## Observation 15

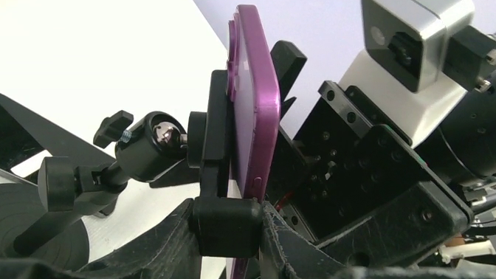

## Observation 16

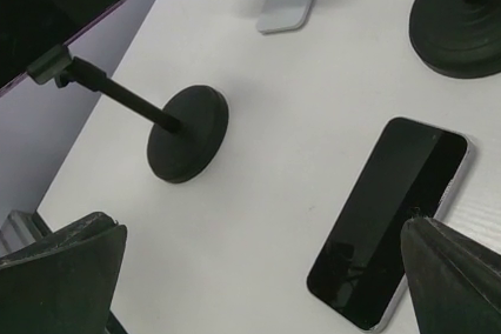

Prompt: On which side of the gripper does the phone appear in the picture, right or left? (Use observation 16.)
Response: Right.

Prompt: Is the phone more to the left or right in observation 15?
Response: Left.

